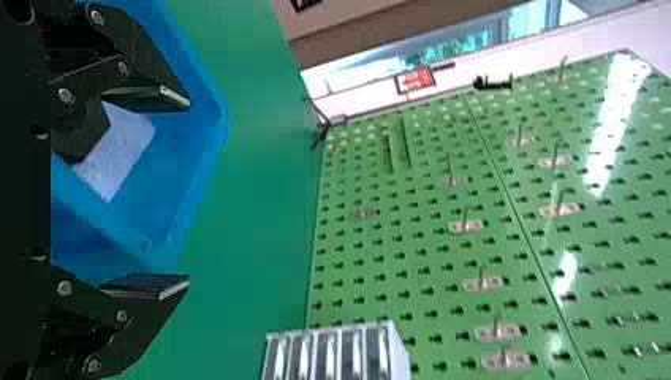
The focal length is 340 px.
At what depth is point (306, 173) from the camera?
0.985 meters

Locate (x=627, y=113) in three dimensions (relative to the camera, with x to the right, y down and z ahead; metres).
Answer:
(0.749, -0.206, 0.871)

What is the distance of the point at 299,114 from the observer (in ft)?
3.456

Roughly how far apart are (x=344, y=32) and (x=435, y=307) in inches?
90.77

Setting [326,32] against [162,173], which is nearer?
[162,173]

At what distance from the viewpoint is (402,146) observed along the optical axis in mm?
1073

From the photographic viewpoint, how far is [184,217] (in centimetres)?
31.0

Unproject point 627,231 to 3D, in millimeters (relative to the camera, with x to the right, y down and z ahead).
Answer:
(573, 77, 666)

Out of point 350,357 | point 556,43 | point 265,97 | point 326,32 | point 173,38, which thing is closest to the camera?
point 173,38

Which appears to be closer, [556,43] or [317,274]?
[317,274]

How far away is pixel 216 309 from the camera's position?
48.0cm

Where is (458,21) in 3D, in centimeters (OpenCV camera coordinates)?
(88.5, -125.8, 248.3)

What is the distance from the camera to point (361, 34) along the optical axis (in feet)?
8.262

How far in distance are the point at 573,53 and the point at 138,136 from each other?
157.1 centimetres

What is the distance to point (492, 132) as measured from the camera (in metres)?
0.984

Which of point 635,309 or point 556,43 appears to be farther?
point 556,43

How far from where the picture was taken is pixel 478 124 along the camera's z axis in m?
1.026

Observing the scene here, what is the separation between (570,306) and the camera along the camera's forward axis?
608mm

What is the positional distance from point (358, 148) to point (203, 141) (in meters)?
0.796

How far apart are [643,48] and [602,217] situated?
0.943 meters

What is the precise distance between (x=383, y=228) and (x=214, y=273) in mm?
477

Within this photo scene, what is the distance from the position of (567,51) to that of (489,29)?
2185mm

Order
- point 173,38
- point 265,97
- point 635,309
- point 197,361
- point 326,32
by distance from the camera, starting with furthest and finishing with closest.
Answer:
point 326,32 → point 265,97 → point 635,309 → point 197,361 → point 173,38
